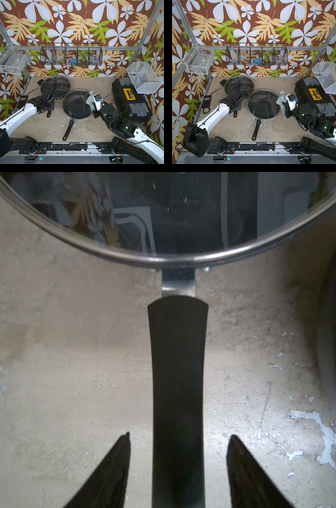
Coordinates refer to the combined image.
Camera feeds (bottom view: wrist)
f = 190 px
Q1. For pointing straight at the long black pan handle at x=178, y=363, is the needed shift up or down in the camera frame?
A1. up

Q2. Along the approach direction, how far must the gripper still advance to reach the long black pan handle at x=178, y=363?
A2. 2.6 cm

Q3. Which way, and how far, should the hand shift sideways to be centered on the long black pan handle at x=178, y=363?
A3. 0.1 cm left

